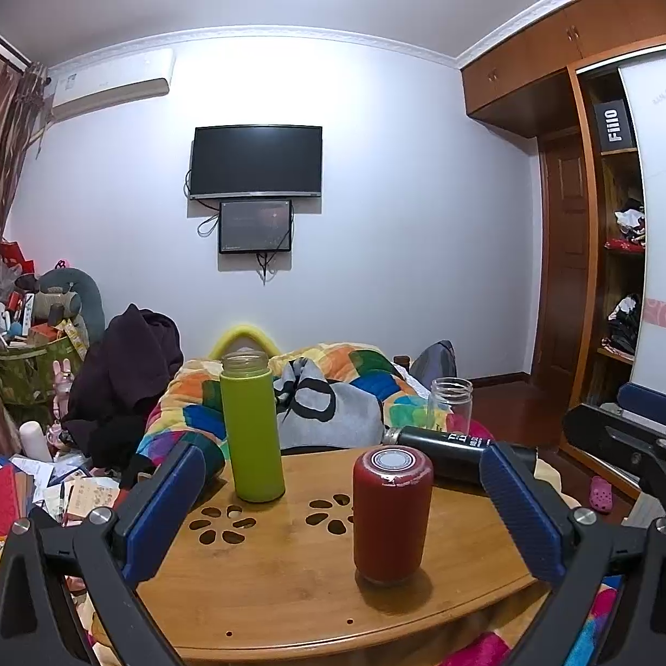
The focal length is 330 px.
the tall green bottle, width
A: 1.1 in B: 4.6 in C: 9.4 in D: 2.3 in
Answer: D
